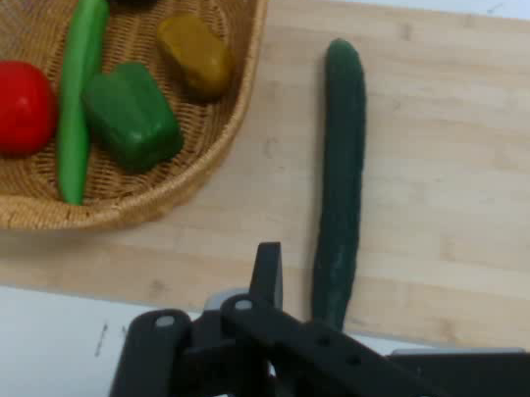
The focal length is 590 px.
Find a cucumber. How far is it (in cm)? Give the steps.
Location: (345, 89)
Endpoints: (323, 183), (360, 185)
Apparent size = √((360 - 323)² + (185 - 183)²) = 37 px
True size ≈ 3.2 cm
Distance = focal length · true size / apparent size = 590 · 3.2 / 37 = 51.0 cm
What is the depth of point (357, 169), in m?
0.509
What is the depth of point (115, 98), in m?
0.499
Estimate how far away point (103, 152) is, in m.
0.542
